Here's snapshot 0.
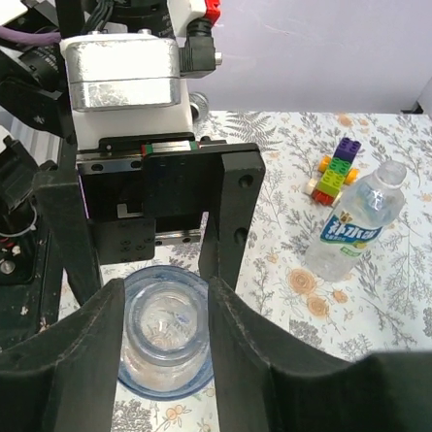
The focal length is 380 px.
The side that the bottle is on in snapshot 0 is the right.
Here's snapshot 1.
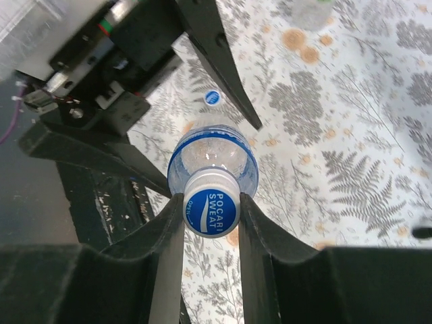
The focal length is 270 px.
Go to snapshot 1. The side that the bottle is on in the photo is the right.
